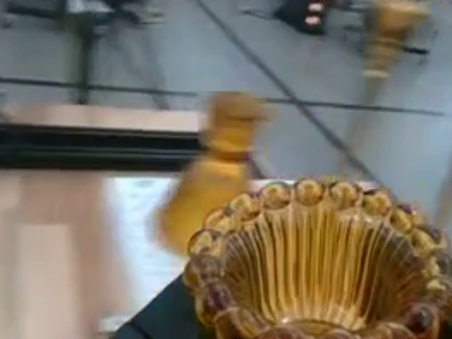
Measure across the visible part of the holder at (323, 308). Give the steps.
Actual size ≈ 3.1 cm
Opposite edges: (213, 333), (440, 333)
Size in the image = 440 - 213 = 227 px
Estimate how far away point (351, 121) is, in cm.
336.1
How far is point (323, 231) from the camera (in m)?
0.100
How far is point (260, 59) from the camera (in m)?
3.952
